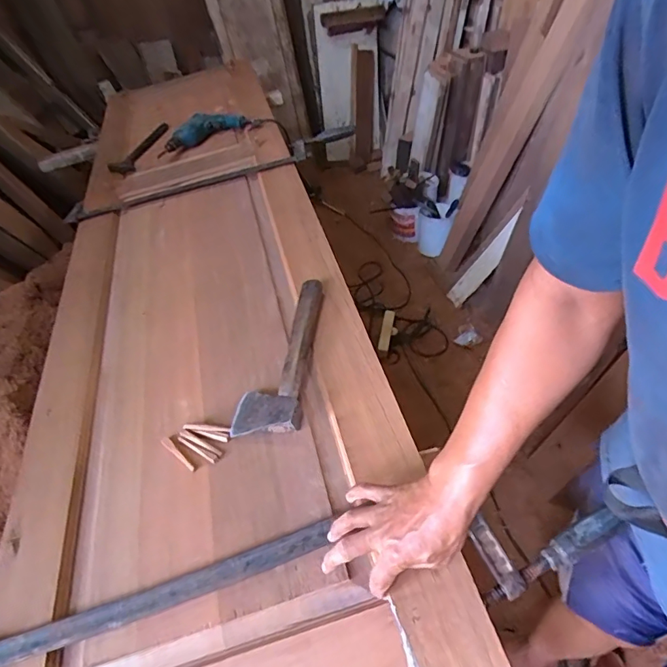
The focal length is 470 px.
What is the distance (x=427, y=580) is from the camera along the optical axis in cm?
53.6

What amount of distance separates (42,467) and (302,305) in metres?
0.503

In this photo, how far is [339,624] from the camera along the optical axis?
529 mm

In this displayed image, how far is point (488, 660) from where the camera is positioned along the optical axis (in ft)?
1.574

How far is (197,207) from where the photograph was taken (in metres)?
1.200

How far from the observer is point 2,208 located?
157.6 cm

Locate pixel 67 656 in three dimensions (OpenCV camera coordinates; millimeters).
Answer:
(-315, 383, 553)

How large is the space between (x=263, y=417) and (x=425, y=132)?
2083mm

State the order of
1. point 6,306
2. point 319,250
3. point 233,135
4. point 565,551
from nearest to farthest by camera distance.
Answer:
1. point 565,551
2. point 319,250
3. point 6,306
4. point 233,135

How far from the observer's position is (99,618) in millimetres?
560

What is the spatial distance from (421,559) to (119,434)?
517mm

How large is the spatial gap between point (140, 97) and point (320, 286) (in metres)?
1.463

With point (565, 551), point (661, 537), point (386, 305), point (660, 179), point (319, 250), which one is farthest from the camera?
point (386, 305)

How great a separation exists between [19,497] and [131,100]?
156.0 centimetres

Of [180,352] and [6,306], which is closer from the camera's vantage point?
[180,352]

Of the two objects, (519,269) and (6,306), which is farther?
(519,269)

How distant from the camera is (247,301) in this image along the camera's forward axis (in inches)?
36.74

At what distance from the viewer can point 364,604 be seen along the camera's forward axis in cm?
54.1

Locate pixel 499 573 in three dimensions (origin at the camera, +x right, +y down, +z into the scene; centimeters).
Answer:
(19.1, 27.5, 53.7)

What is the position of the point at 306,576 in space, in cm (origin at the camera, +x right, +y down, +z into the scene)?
(-3.3, 29.7, 57.1)

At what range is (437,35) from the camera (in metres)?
2.476

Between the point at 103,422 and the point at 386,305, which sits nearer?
the point at 103,422

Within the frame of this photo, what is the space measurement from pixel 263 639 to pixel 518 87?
1.962m
